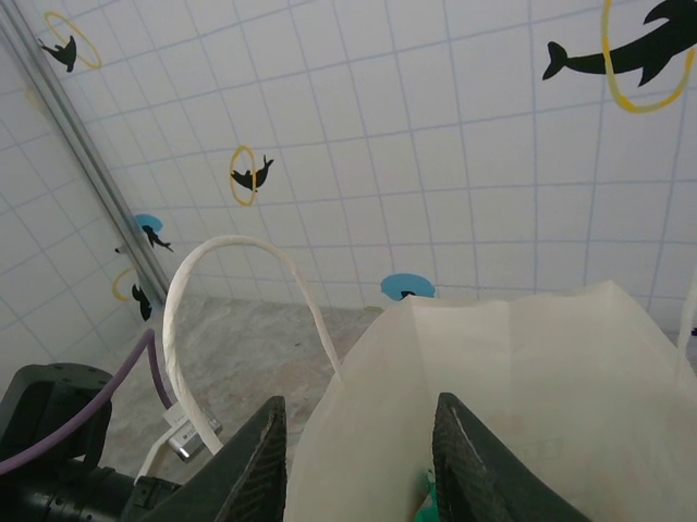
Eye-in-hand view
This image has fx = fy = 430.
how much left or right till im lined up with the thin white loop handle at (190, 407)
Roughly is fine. left: 0.05 meters
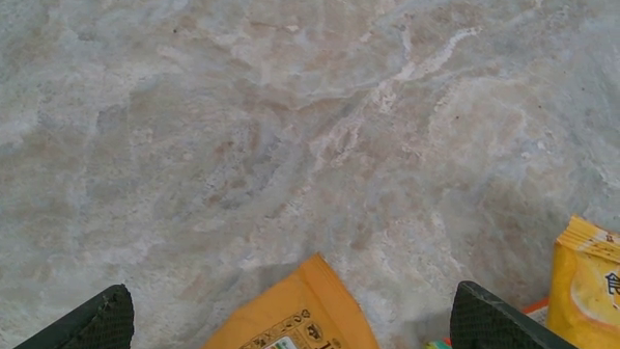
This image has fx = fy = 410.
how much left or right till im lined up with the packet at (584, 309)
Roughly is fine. right: 0.13 meters
